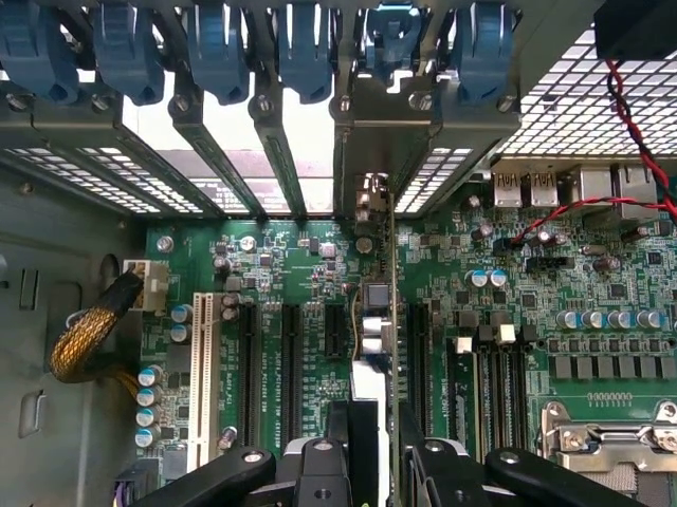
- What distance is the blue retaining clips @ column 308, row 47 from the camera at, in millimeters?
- ~90 mm
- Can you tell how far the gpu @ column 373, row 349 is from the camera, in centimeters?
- ~14.5 cm
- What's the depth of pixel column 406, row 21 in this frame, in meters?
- ~0.091 m
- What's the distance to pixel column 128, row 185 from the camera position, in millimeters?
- ~154 mm
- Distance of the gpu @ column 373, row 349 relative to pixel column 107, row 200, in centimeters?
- ~12.7 cm
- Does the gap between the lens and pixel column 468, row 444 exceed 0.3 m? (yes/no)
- no
